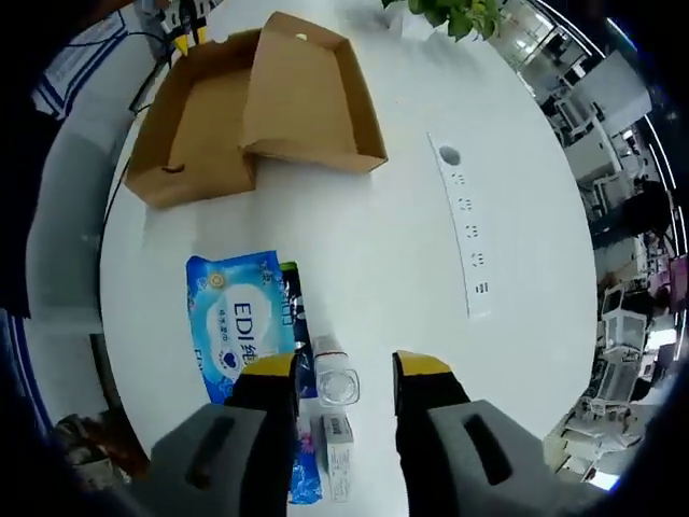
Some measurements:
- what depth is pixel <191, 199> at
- approximately 23.6 cm
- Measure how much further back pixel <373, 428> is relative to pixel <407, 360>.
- approximately 13.4 cm
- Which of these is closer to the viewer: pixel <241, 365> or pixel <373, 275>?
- pixel <241, 365>
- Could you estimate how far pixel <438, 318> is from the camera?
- approximately 26.7 cm
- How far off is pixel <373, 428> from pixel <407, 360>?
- approximately 22.1 cm
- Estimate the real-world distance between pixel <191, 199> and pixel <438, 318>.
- approximately 35.3 cm
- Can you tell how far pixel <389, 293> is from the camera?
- approximately 26.3 cm
